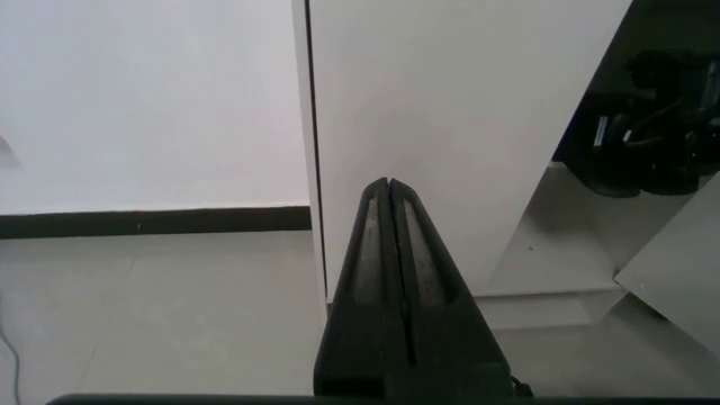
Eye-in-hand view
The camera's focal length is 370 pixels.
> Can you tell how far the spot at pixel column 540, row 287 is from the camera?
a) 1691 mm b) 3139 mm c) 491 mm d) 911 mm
c
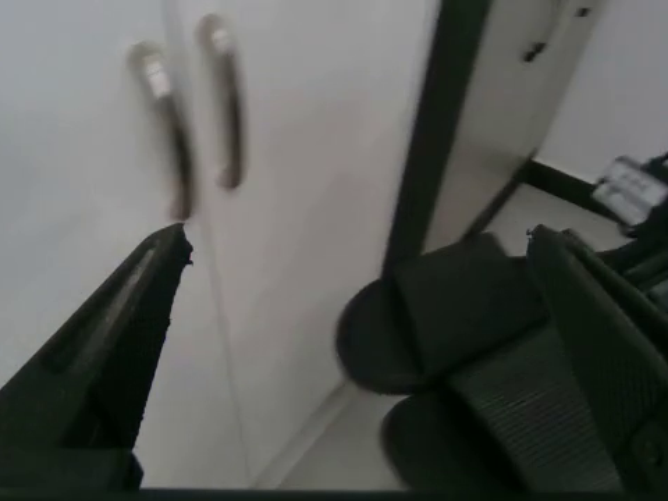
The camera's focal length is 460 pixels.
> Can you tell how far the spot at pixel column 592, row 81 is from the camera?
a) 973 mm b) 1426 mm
a
